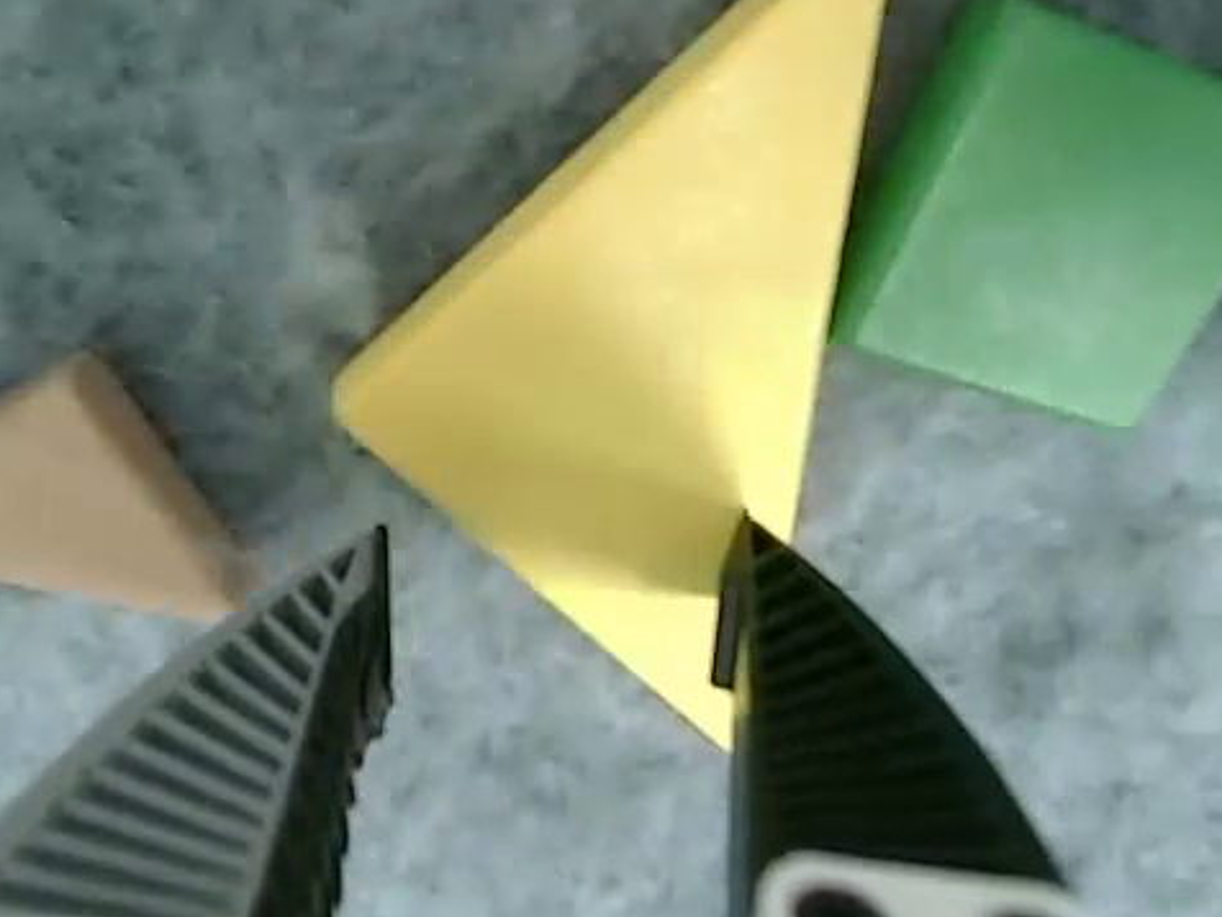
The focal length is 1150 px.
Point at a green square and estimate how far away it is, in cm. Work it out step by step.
Pixel: (1074, 193)
Edges: (998, 389), (1137, 46)
Apparent size = √((1137 - 998)² + (389 - 46)²) = 370 px
True size ≈ 3.7 cm
Depth = focal length · true size / apparent size = 1150 · 3.7 / 370 = 11.5 cm
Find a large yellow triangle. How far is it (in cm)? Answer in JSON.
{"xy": [599, 384], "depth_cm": 12.5}
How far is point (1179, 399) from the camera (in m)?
0.138
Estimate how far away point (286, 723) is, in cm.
9.7
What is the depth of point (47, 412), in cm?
12.4
